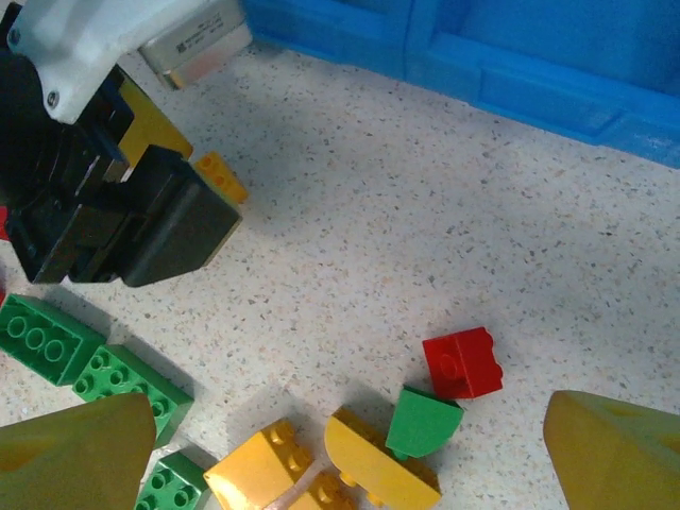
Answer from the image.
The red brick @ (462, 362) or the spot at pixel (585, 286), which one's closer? The red brick @ (462, 362).
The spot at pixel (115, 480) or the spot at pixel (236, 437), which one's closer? The spot at pixel (115, 480).
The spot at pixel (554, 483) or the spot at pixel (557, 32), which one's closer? The spot at pixel (554, 483).
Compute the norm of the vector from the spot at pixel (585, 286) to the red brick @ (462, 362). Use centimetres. 9.0 centimetres.
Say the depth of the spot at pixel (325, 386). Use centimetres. 24.1 centimetres.
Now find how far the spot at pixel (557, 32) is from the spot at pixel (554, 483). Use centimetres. 26.4 centimetres.
